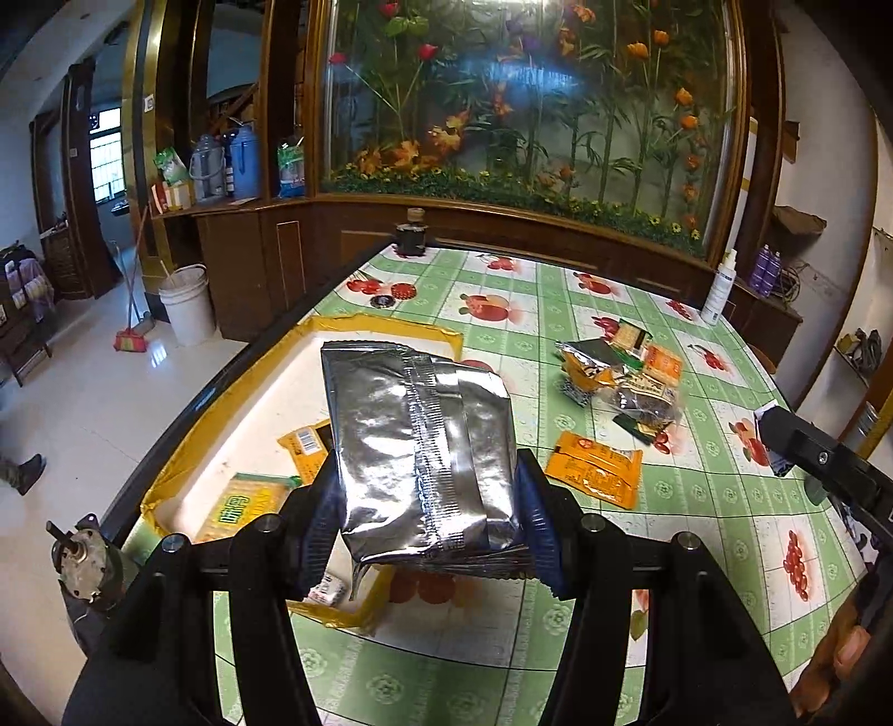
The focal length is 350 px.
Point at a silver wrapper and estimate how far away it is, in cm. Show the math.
Location: (423, 432)
Endpoints: (337, 459), (513, 438)
Size in the image = √((513 - 337)² + (459 - 438)²) = 177 px
Physical size ≈ 5.7 cm
Depth = focal length · physical size / size in the image = 350 · 5.7 / 177 = 11.3 cm
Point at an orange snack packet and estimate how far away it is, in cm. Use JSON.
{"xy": [603, 472], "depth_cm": 26.0}
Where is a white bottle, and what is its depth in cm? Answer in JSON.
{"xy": [718, 301], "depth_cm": 52.3}
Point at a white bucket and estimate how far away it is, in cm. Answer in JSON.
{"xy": [184, 291], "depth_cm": 143.4}
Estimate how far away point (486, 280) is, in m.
0.585
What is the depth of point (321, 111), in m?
1.101
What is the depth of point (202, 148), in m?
1.091
